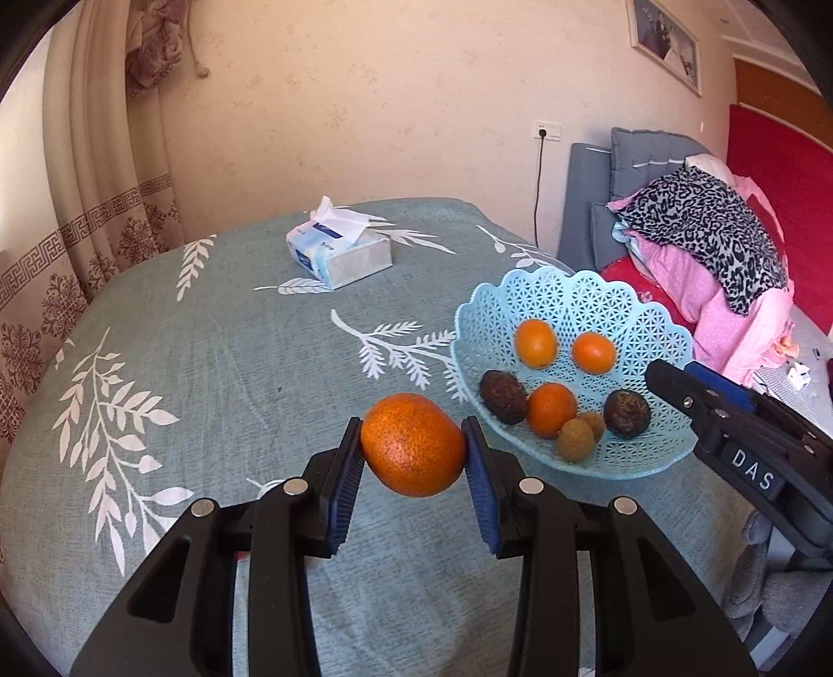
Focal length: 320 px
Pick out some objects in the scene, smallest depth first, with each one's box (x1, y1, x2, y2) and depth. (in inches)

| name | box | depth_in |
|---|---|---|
| brown kiwi fruit | [556, 418, 596, 462] | 7.0 |
| dark brown passion fruit | [603, 390, 651, 440] | 7.6 |
| brown kiwi fruit | [577, 411, 607, 444] | 7.6 |
| dark brown passion fruit | [479, 370, 527, 425] | 8.0 |
| light blue plastic basket | [451, 267, 696, 480] | 9.7 |
| tissue pack | [286, 220, 393, 290] | 13.4 |
| gray cushion | [611, 128, 710, 200] | 41.2 |
| white wall socket | [532, 120, 562, 141] | 44.4 |
| gray cushion | [557, 143, 611, 271] | 47.4 |
| gray cushion | [590, 203, 627, 271] | 49.5 |

